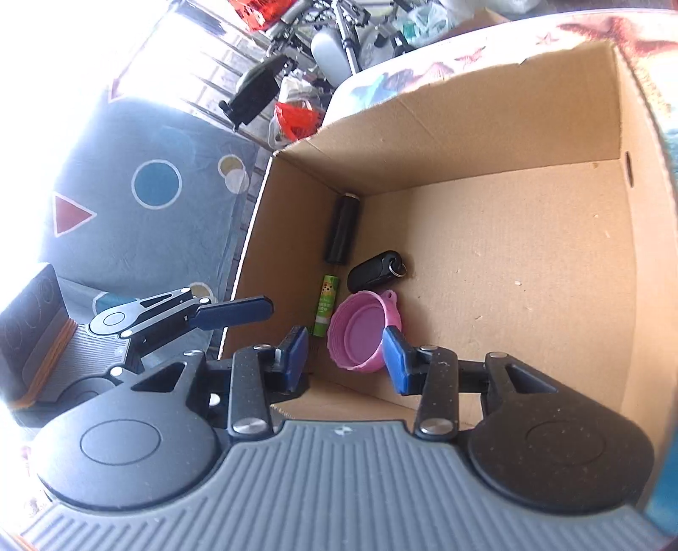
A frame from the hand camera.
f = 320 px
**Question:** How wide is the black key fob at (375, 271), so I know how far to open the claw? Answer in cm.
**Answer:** To fit around the black key fob at (375, 271), the fingers should spread 3.0 cm.

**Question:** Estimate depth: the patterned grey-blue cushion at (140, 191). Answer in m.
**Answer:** The patterned grey-blue cushion at (140, 191) has a depth from the camera of 1.103 m.

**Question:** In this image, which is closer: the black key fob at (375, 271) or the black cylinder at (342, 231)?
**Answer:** Measured from the camera, the closer of the black key fob at (375, 271) and the black cylinder at (342, 231) is the black key fob.

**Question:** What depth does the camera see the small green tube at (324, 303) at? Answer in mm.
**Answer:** The small green tube at (324, 303) is at a depth of 339 mm.

